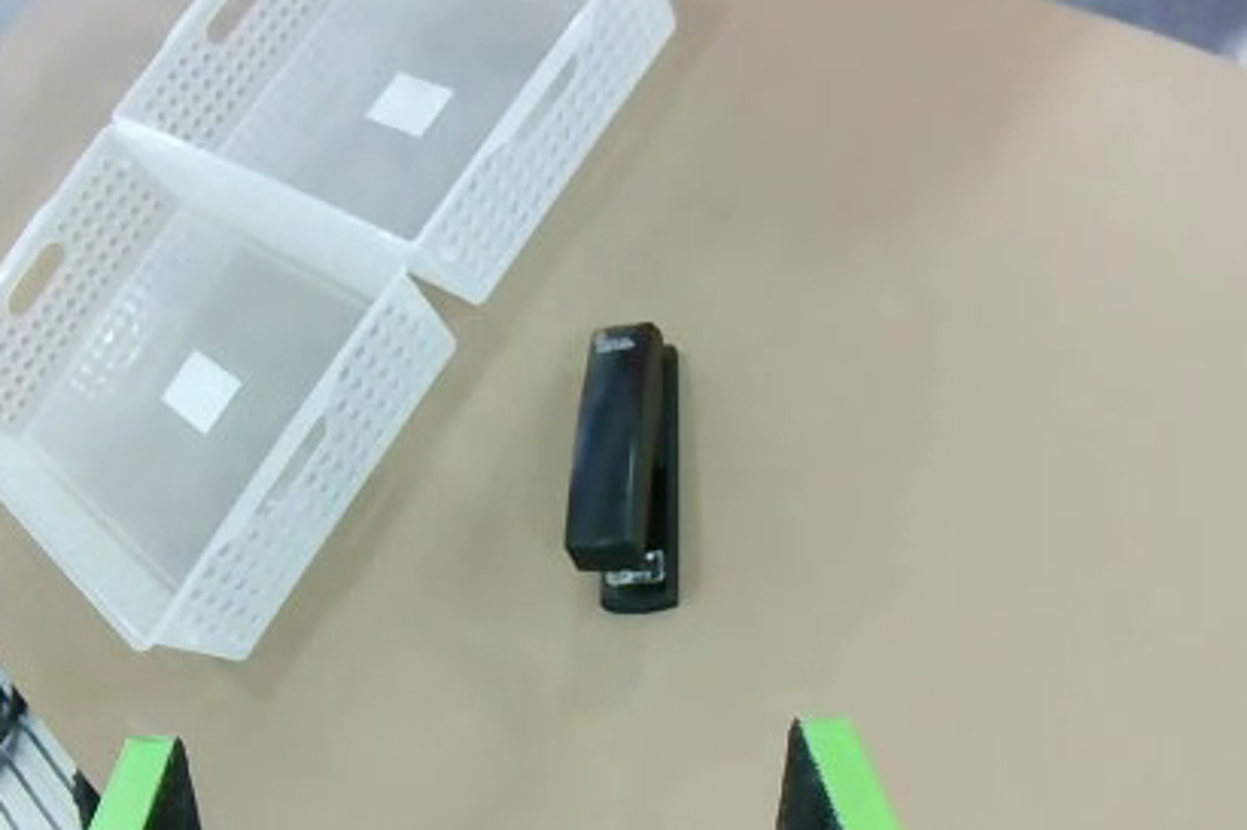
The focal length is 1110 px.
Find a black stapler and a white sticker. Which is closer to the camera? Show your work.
Black stapler: pixel (625, 503), depth ≈ 41.2 cm
White sticker: pixel (415, 101), depth ≈ 63.2 cm
Comparison: 41.2 < 63.2
Closer: black stapler
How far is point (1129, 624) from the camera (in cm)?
35.5
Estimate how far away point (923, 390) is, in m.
0.428
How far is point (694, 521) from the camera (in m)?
0.455
